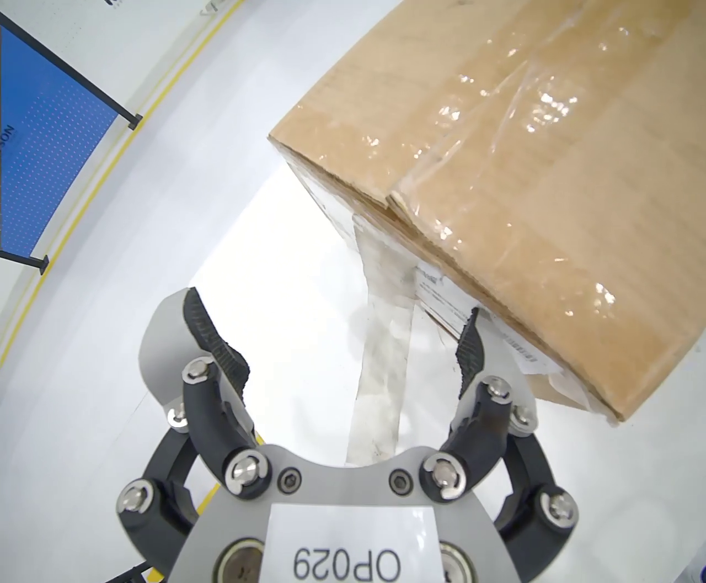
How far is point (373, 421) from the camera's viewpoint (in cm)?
25.7

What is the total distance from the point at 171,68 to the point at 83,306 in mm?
2000

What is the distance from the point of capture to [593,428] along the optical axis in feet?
0.67

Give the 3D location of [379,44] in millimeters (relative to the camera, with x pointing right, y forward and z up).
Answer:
(24, 164, 166)

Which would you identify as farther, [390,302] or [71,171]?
[71,171]

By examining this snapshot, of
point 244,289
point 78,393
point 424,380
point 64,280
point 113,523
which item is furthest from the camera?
point 64,280

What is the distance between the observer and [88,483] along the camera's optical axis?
4.185 feet

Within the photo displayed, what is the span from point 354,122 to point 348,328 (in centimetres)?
19.9

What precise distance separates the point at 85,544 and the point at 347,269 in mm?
2085

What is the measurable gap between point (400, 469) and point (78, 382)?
2.23m

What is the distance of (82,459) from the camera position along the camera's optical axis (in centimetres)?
133.0

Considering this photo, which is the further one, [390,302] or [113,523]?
[113,523]

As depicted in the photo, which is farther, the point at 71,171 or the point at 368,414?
the point at 71,171

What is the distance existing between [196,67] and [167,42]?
1.237 ft

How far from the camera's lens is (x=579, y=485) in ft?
0.65

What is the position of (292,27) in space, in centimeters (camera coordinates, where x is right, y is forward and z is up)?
(-31.9, 157.1, 171.5)

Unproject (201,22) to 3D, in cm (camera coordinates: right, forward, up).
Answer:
(-115.4, 196.2, 224.6)

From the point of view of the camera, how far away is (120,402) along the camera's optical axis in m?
1.33

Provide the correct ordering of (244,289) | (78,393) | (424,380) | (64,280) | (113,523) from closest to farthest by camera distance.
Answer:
(424,380), (244,289), (113,523), (78,393), (64,280)

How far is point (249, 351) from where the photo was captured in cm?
33.6

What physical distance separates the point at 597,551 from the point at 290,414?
0.30 meters

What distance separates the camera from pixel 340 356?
28.9 centimetres

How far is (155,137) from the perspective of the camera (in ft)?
6.05
